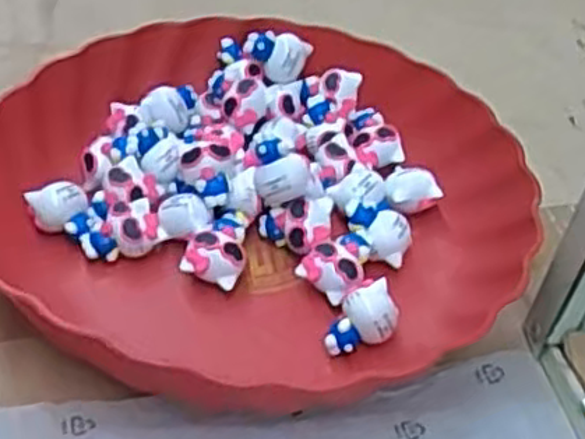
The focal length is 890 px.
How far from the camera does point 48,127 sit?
421mm

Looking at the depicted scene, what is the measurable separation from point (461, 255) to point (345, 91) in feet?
0.366

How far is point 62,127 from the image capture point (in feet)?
1.402

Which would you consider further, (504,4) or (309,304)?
(504,4)

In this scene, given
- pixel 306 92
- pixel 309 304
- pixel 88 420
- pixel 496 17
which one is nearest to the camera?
pixel 88 420

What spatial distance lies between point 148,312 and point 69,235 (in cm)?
5.3

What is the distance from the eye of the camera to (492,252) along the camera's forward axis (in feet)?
1.310

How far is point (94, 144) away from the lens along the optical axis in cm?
43.0

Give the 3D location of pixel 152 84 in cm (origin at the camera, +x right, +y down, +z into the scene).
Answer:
(-7.3, -7.1, 46.3)

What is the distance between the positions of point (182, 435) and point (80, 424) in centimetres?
3.8

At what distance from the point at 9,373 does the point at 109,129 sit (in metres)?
0.140

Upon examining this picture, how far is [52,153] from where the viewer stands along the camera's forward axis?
1.382 ft

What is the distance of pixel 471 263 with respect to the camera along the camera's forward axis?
0.407 metres

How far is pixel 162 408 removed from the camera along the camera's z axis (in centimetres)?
34.2

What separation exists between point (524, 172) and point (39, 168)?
22.6cm

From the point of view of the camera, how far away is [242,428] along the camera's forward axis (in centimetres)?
34.1

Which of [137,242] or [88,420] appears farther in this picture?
[137,242]

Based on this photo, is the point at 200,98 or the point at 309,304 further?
the point at 200,98

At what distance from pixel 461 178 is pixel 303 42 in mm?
114

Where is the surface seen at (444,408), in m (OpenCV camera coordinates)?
(0.061, 0.076, 0.359)

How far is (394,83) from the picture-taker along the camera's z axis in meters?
0.468

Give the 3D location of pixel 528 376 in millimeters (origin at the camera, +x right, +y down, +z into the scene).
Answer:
(98, 66, 372)

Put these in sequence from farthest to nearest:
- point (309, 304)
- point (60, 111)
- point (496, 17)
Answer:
point (496, 17), point (60, 111), point (309, 304)
